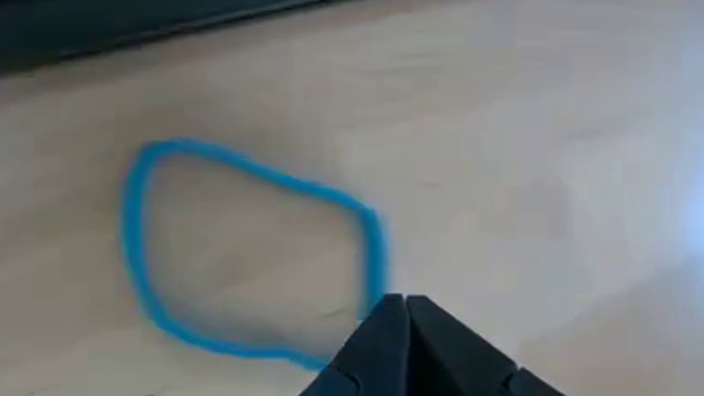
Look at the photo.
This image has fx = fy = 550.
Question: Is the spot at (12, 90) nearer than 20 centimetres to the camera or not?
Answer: yes

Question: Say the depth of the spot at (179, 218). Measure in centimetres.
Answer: 10.9

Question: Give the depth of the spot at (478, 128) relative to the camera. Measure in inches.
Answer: 5.4

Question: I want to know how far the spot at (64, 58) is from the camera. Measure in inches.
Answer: 3.7

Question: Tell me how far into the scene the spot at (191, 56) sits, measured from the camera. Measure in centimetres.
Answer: 10.6

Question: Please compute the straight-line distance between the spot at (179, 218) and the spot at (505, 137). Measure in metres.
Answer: 0.082

